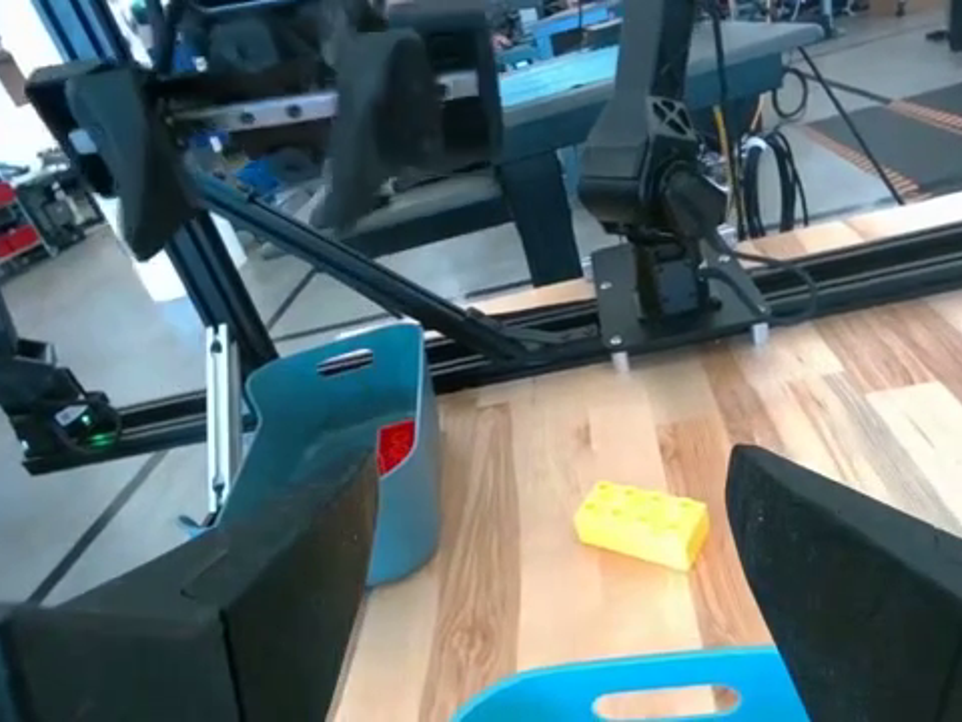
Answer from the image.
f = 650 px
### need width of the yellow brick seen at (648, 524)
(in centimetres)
3.4cm

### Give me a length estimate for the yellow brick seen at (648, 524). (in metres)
0.068m

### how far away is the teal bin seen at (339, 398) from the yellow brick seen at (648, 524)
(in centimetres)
28.5cm

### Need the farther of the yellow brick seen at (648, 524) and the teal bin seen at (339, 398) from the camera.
The teal bin

